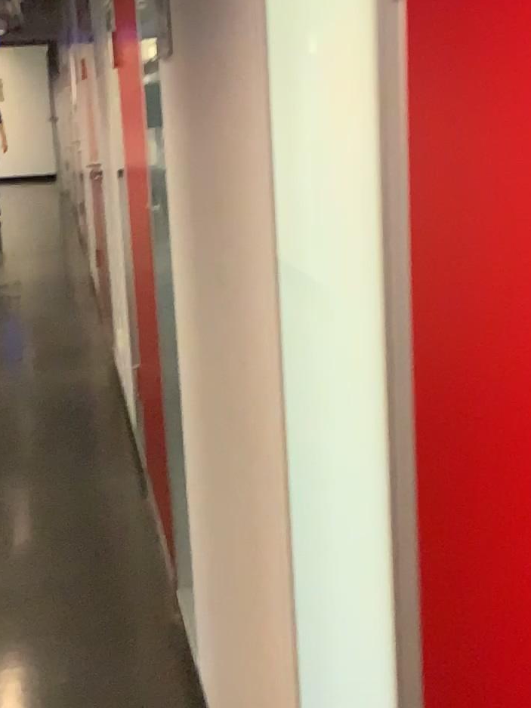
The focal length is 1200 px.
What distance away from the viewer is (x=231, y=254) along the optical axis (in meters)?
1.74

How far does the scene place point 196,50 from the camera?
1726 mm

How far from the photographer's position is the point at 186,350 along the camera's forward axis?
2053mm

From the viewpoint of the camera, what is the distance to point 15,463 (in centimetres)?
463

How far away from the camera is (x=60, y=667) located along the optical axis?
3051 millimetres

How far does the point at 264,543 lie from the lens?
1786mm

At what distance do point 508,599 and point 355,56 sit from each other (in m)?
0.48

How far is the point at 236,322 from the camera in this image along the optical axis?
1.78 metres

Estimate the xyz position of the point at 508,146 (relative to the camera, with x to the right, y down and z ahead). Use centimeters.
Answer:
(13, -11, 66)

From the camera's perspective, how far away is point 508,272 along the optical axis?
0.67 metres

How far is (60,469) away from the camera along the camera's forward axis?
4.58 metres

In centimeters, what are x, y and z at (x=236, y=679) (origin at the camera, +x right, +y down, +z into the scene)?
(-5, 58, 217)

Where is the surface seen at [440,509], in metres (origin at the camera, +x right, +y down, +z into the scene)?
(0.12, 0.11, 0.84)
